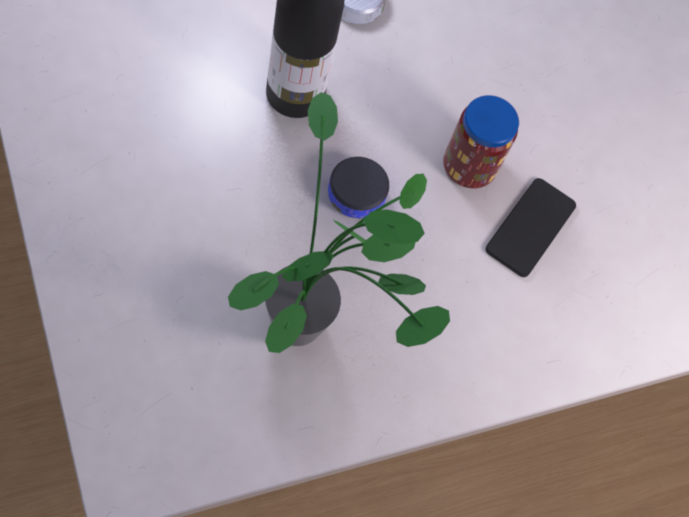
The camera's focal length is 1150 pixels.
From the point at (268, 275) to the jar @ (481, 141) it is 0.4 meters.
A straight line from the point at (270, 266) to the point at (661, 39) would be 0.7 meters long.
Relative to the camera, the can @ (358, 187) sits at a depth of 1.6 meters.
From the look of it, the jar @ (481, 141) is 1.6 meters from the camera.
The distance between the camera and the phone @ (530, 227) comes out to 1.7 meters.
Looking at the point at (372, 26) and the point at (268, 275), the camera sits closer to the point at (268, 275).
